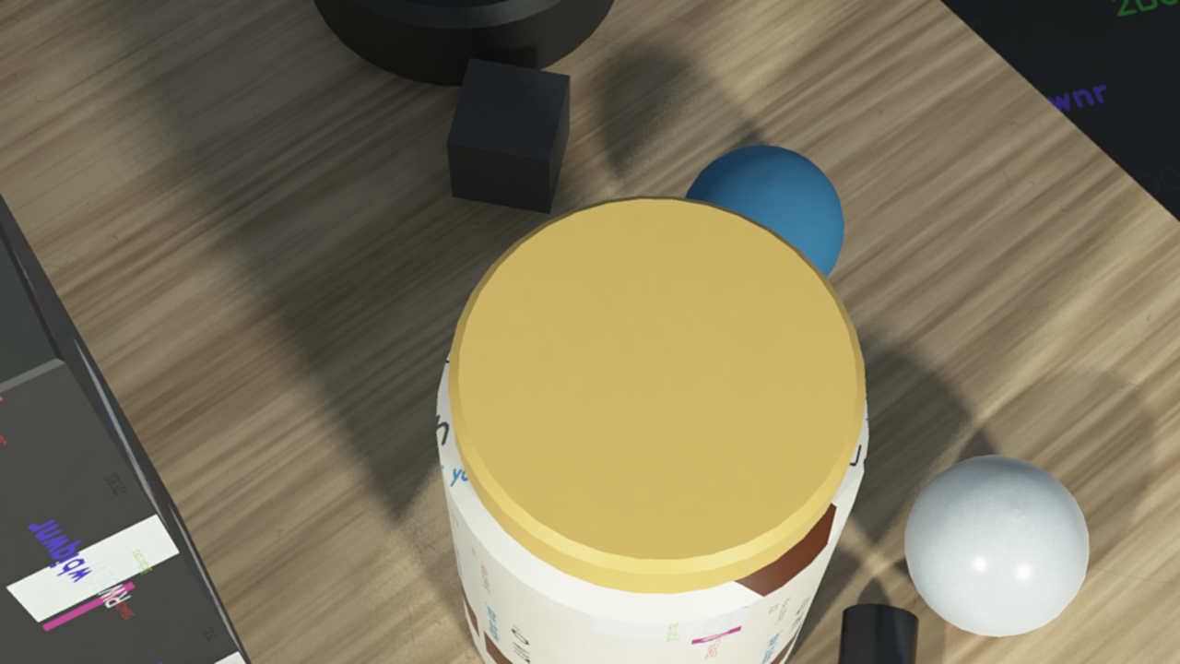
Query: Determine whether the ball at (997, 545) is positioned at a distance of less than 0.9 metres from the camera.
Result: yes
Query: For the log: distance between the cube at (509, 136) and the jar at (649, 438), in m?
Result: approximately 0.162 metres
Query: closest to cam between the jar at (649, 438) and the cube at (509, 136)?
Result: the jar
